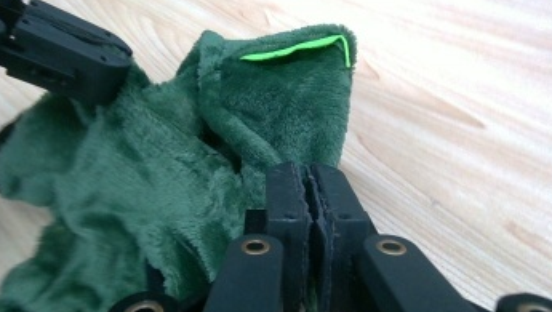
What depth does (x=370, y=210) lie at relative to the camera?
7.28 inches

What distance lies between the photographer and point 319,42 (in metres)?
0.114

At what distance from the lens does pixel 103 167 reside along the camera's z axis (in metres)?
0.152

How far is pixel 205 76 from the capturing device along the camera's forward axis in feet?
0.463

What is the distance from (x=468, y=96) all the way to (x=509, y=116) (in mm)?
26

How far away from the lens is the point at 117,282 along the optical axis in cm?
14.3

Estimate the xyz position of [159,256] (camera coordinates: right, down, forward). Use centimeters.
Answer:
(-4.2, 3.6, 12.2)

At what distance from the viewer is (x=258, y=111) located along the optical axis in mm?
123

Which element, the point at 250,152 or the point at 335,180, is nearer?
the point at 335,180

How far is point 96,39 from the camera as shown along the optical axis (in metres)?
0.132

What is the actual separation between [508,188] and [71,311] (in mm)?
217

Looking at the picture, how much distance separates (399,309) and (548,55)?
261mm

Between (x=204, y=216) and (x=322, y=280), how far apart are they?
0.055 m

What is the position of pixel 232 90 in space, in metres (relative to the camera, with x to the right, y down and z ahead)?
(-0.016, -0.024, 0.130)

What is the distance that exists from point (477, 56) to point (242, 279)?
0.248m

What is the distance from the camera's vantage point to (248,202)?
0.376ft

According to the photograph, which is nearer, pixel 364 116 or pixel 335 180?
pixel 335 180

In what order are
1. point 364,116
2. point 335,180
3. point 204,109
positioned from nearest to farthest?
point 335,180
point 204,109
point 364,116

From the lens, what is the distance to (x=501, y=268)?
0.163 meters

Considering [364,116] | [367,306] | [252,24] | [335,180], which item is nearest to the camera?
[367,306]

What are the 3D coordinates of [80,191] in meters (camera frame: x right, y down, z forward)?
(-0.091, 0.016, 0.159)

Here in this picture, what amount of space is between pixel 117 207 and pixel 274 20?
198 mm

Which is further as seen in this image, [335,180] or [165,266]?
[165,266]
